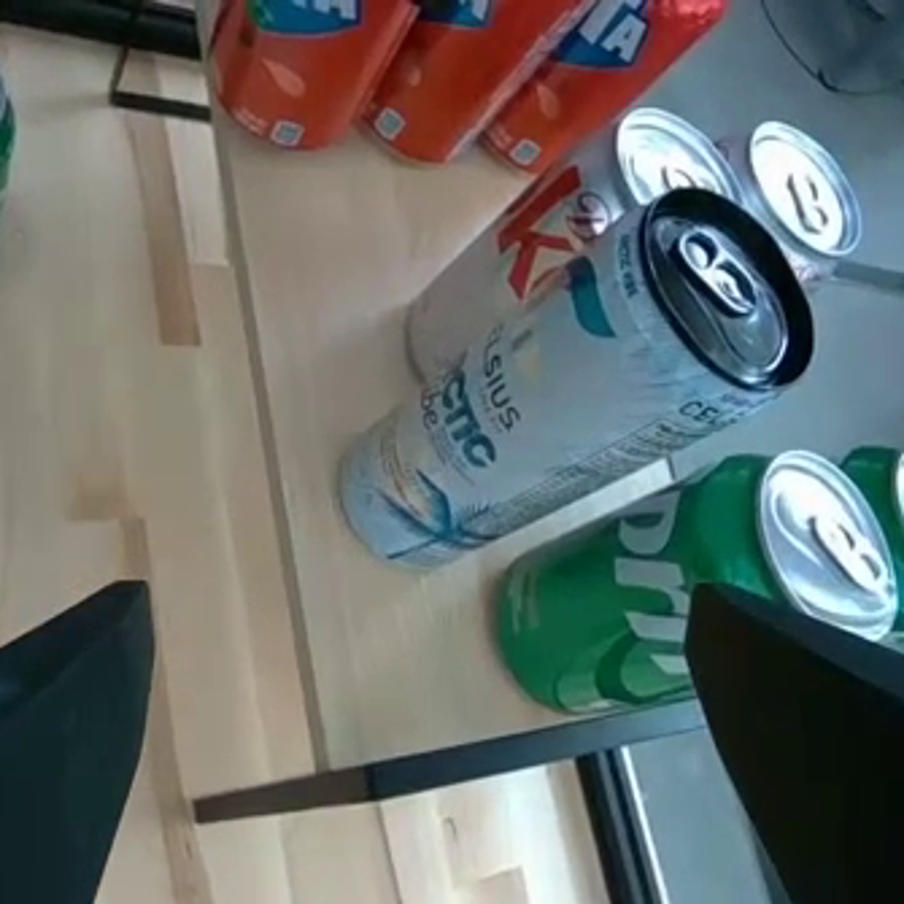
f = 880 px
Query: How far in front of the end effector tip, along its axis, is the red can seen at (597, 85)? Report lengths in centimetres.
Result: 30.8 centimetres
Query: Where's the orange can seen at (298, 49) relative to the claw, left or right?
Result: Left
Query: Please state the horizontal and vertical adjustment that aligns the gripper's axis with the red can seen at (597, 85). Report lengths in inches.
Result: Right by 3.5 inches, then up by 3.2 inches
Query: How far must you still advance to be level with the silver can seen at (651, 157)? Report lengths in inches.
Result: 7.5 inches
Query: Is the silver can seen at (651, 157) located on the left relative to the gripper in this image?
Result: Nope
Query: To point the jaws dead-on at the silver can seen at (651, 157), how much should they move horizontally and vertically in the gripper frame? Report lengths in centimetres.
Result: Right by 7.8 centimetres, then up by 5.2 centimetres
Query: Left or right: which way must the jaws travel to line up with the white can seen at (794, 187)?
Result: Right
